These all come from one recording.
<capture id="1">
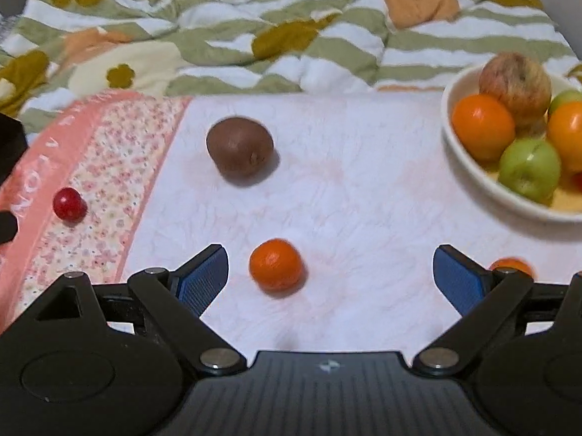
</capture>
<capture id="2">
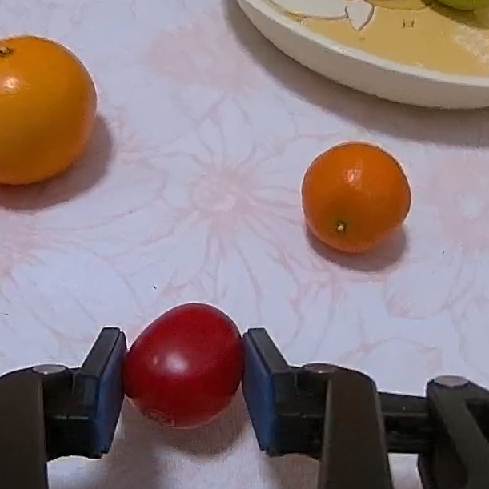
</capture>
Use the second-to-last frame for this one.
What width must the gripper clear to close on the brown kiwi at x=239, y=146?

around 52 millimeters

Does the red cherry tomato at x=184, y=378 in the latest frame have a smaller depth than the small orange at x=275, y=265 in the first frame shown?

yes

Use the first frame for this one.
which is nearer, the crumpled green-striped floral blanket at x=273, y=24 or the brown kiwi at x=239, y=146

the brown kiwi

